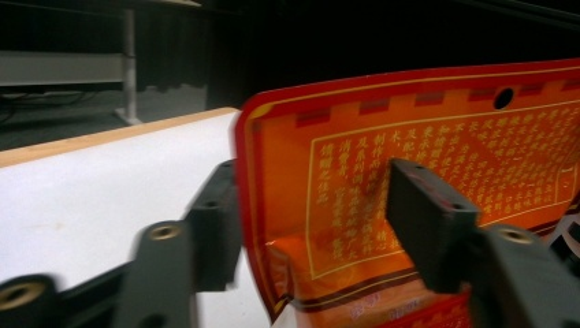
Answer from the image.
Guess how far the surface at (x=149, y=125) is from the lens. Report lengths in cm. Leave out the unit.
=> 50.9
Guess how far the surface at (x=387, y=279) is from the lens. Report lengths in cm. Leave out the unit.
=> 11.8
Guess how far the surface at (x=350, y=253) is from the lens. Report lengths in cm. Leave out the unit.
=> 11.3
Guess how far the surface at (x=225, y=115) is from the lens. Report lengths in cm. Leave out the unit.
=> 60.3
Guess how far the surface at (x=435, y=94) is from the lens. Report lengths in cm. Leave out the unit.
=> 11.4
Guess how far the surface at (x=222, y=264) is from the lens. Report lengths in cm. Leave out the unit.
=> 7.3
